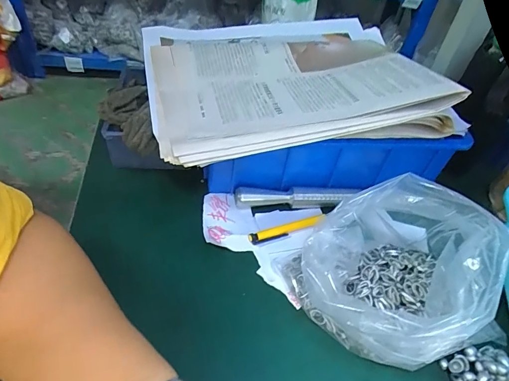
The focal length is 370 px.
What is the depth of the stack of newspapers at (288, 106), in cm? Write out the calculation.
Edge pixels: (149, 104), (469, 90)
Physical size ≈ 35.1 cm
Size in the image = √((469 − 149)² + (104 − 90)²) = 320 px
Depth = focal length × physical size / size in the image = 370 × 35.1 / 320 = 40.6 cm
